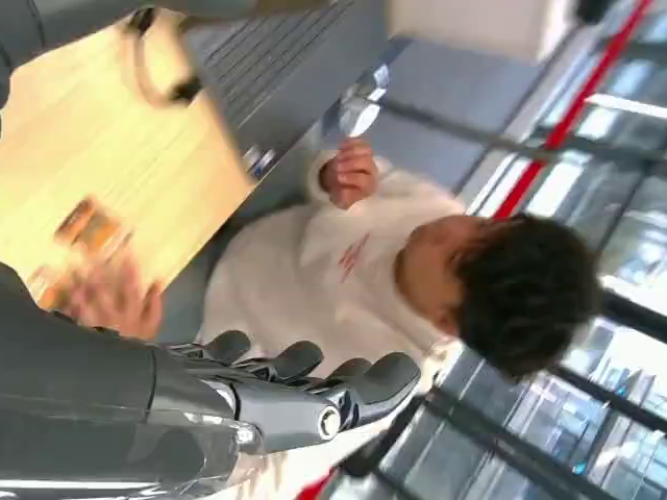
between the spot at (x=219, y=152) and the spot at (x=64, y=279) which is further from camera
The spot at (x=219, y=152) is deeper.

Can you tell how far the spot at (x=271, y=139) is from the camera? A rough figure will do.
It's roughly 657 millimetres from the lens.

Using depth, how far is the spot at (x=144, y=150) from the spot at (x=164, y=130)? A rough figure will do.
My estimate is 33 millimetres.

distance camera the spot at (x=434, y=73)
A rough figure will do.
About 2568 millimetres from the camera.

